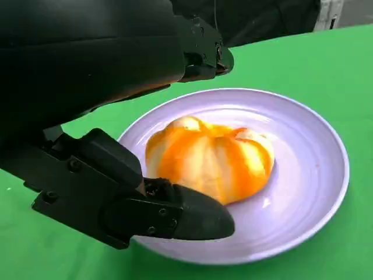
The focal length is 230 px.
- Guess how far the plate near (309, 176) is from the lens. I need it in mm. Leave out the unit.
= 188
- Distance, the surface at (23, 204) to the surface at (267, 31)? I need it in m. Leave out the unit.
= 0.821
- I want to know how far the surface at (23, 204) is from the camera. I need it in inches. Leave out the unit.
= 8.5
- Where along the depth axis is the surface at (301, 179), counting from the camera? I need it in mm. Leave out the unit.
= 188
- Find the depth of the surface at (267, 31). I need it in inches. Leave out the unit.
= 30.4
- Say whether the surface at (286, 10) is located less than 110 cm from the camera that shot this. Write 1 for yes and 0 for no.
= 1
